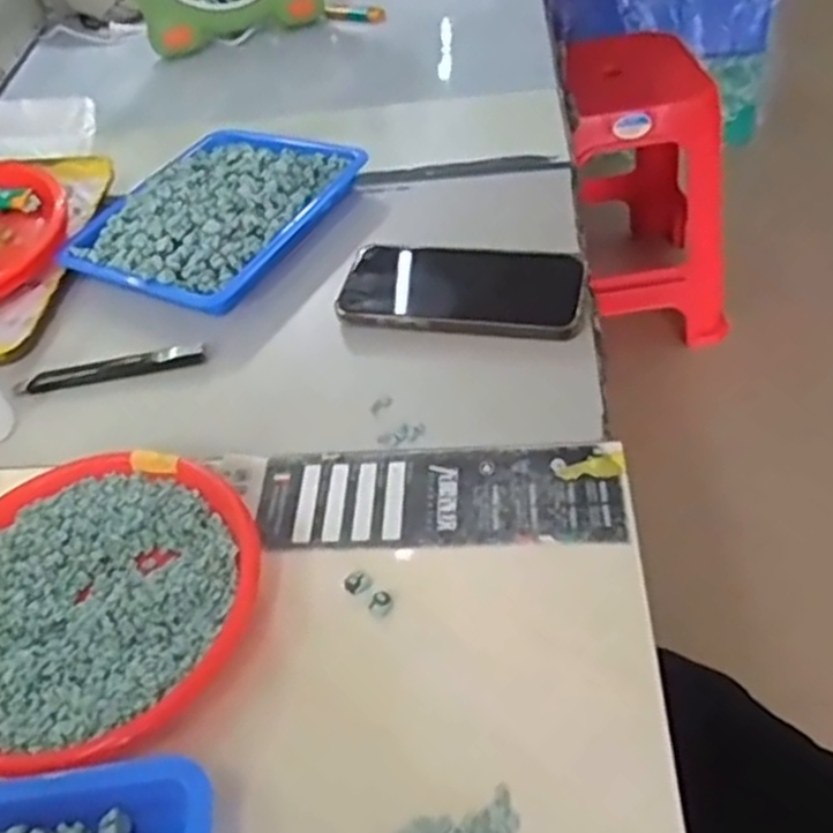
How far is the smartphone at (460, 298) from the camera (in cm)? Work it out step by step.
Edge pixels: (341, 286), (584, 300)
Physical size across the line of sight ≈ 16.7 cm
Apparent size = √((584 - 341)² + (300 - 286)²) = 243 px
Focal length ≈ 870 px
Distance = focal length × physical size / apparent size = 870 × 16.7 / 243 = 59.8 cm
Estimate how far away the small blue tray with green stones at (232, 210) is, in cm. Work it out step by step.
Edge pixels: (60, 263), (366, 154)
Physical size across the line of sight ≈ 25.8 cm
Apparent size = √((366 - 60)² + (263 - 154)²) = 325 px
Distance = focal length × physical size / apparent size = 870 × 25.8 / 325 = 69.1 cm
